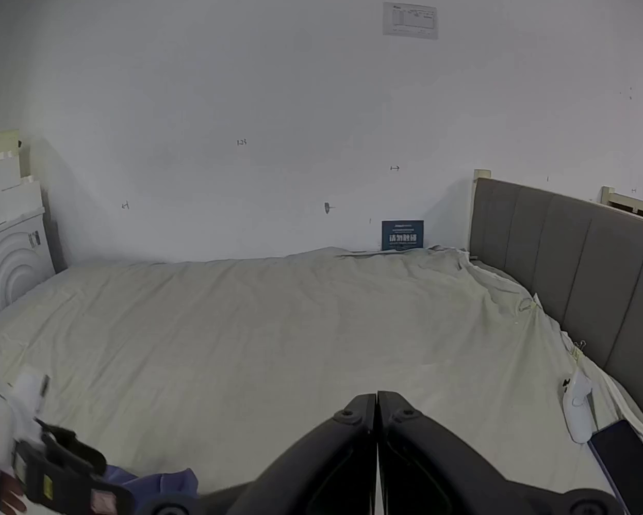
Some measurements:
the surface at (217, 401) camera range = 0.46 m
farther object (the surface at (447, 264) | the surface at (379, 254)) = the surface at (379, 254)
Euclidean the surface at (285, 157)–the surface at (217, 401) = 0.93 m
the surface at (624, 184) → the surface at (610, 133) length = 0.32 m
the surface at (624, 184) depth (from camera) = 0.98 m
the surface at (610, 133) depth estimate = 0.91 m
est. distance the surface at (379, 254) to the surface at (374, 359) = 0.63 m
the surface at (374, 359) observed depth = 0.53 m
